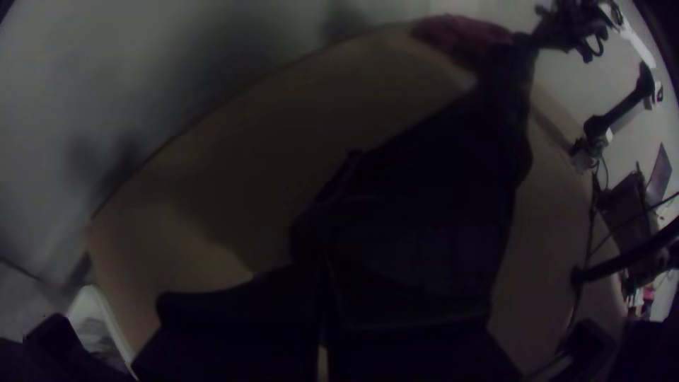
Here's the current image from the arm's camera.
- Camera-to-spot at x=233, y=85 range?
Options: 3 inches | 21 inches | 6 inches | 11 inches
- 21 inches
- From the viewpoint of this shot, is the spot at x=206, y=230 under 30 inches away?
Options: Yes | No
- Yes
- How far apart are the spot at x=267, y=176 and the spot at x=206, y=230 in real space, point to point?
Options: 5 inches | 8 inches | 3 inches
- 5 inches
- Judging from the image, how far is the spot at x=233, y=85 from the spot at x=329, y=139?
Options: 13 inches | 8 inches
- 13 inches
